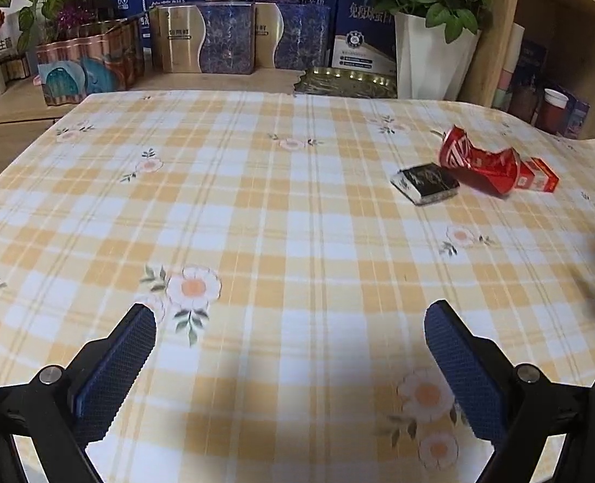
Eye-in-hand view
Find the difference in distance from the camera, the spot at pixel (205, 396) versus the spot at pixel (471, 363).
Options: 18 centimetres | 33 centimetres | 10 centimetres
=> 10 centimetres
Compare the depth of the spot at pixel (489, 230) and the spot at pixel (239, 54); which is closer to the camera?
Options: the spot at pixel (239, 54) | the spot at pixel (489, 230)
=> the spot at pixel (489, 230)
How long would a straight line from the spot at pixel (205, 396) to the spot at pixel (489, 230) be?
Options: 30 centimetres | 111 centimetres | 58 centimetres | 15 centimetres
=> 30 centimetres
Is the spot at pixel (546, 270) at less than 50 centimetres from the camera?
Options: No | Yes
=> Yes
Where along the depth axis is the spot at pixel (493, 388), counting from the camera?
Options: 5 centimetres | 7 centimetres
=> 7 centimetres
